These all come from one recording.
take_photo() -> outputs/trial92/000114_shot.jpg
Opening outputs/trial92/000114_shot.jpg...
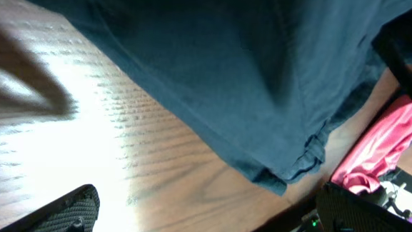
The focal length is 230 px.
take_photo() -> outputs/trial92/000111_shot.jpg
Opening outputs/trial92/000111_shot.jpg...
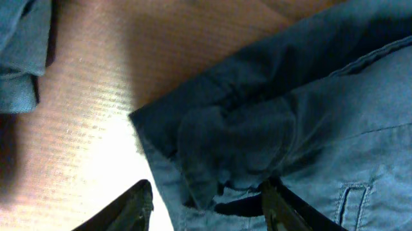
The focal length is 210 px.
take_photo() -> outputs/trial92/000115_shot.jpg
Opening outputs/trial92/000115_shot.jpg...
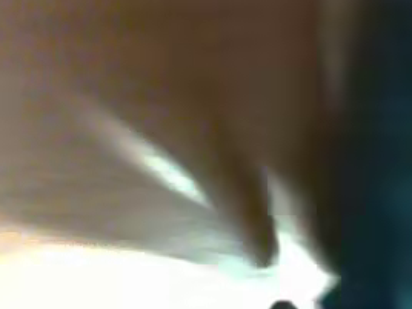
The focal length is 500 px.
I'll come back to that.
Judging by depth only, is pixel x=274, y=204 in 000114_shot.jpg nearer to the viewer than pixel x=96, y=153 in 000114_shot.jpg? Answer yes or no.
no
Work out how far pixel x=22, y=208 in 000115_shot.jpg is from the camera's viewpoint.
Roughly 8.4 cm.
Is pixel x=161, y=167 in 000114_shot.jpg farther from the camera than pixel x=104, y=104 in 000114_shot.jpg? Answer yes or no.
yes
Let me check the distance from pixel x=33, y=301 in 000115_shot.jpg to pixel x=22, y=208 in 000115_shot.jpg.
2.1 cm
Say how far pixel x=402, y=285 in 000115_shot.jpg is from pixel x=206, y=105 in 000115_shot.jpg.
Just about 6.3 cm.
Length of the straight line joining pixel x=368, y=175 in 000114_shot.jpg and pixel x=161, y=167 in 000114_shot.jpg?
Just about 54.6 cm.
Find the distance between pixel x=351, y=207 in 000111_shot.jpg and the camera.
The depth is 14.3 cm.
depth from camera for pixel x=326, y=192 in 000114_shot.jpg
The depth is 8.9 cm.
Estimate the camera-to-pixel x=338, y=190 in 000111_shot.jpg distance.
13.7 cm or so.
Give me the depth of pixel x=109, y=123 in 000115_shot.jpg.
Around 7.7 cm.
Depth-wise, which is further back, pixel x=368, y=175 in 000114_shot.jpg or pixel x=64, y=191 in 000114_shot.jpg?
Pixel x=368, y=175 in 000114_shot.jpg is further away.
